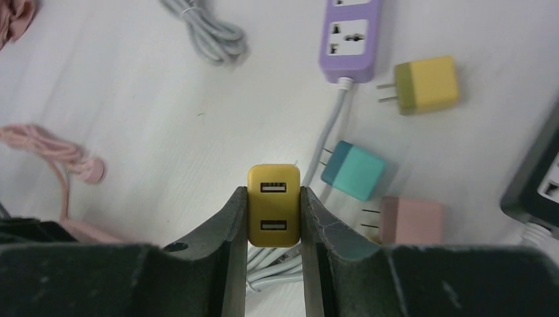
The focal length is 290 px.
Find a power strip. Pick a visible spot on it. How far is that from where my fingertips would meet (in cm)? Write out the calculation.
Where the fingertips would meet: at (275, 191), depth ≈ 15.0 cm
Power strip: at (350, 30), depth ≈ 26.0 cm
Ahead = object depth - fingertip depth = 26.0 - 15.0 = 11.0 cm
Right of the fingertips ≈ 6.8 cm
Down from the fingertips ≈ -13.5 cm
Total distance = sqrt(ahead^2 + right^2 + down^2) = sqrt(11.0^2 + 6.8^2 + (-13.5)^2) = 18.7 cm
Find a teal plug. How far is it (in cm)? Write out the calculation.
Pixel: (352, 173)
Edges: (329, 158), (377, 182)
Apparent size = sqrt((377 - 329)^2 + (182 - 158)^2) = 54 px
Actual size ≈ 4.5 cm
Depth = focal length * actual size / apparent size = 290 * 4.5 / 54 = 24.2 cm
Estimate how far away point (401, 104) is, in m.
0.24
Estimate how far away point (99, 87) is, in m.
0.43
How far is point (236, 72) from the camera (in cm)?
33.8
